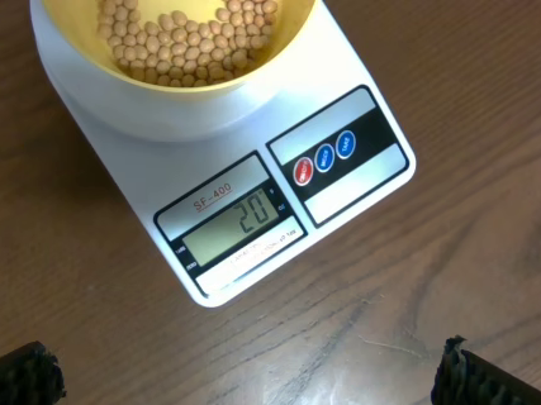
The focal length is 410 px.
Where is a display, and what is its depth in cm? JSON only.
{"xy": [240, 222], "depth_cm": 22.6}
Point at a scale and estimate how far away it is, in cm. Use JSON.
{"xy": [262, 163], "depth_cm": 22.6}
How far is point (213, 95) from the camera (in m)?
0.176
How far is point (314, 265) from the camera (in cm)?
24.8
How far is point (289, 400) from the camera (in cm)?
24.4
